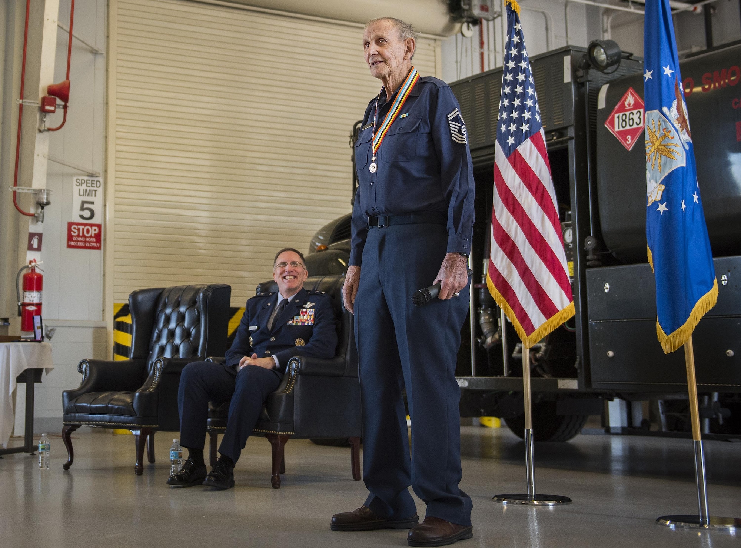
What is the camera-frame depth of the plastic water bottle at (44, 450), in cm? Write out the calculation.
Edge pixels: (44, 432), (44, 468)
True size parallel to the image plane ≈ 21.8 cm
Apparent size = 468 - 432 = 36 px
Focal length ≈ 810 px
Distance from the camera = focal length × true size / apparent size = 810 × 21.8 / 36 = 490.5 cm
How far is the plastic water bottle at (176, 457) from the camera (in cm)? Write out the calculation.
Edge pixels: (175, 439), (175, 473)
True size parallel to the image plane ≈ 19.0 cm
Apparent size = 473 - 439 = 34 px
Distance from the camera = focal length × true size / apparent size = 810 × 19.0 / 34 = 452.6 cm
